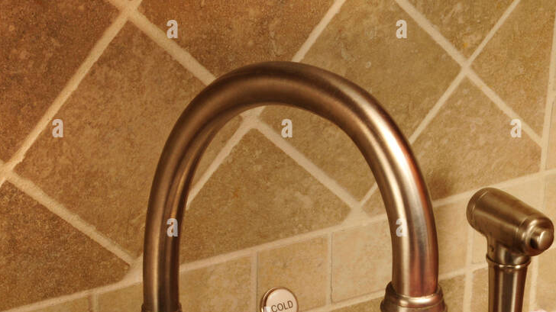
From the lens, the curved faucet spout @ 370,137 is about 94.3 cm away.
